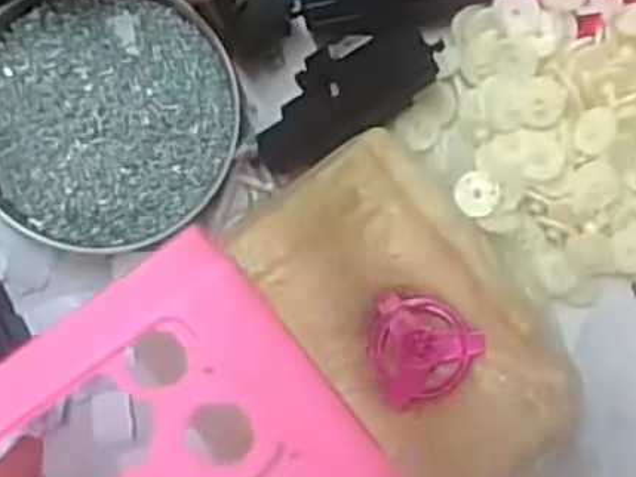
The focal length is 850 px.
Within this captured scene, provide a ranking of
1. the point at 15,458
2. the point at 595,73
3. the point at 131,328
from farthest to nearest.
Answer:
the point at 595,73
the point at 15,458
the point at 131,328

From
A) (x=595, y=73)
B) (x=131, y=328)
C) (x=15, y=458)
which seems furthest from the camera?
(x=595, y=73)

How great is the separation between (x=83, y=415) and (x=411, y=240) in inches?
7.68

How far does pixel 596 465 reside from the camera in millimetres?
423

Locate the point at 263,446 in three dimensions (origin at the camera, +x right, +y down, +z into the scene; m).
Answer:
(-0.020, 0.075, 0.303)

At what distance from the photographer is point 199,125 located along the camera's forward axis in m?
0.452

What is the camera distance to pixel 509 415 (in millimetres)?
400

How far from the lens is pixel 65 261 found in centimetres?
47.0

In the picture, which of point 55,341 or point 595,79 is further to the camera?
point 595,79

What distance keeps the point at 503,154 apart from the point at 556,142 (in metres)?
0.027

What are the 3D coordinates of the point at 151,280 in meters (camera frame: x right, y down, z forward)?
(-0.054, 0.015, 0.293)

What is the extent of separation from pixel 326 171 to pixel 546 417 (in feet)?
0.530

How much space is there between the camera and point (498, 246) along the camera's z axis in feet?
1.381

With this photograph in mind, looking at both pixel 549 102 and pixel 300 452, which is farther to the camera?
pixel 549 102

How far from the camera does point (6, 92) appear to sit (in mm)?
460

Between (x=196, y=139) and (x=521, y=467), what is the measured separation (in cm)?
23.1

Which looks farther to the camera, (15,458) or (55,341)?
(15,458)

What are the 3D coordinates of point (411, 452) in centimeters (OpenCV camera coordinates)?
(4.5, 10.4, 40.3)

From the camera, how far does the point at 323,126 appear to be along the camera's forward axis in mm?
434

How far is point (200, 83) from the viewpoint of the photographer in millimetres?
452

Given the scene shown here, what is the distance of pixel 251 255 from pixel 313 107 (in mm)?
79

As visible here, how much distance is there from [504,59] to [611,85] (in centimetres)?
5.4

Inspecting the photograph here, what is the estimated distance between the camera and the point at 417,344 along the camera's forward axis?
41.9 centimetres
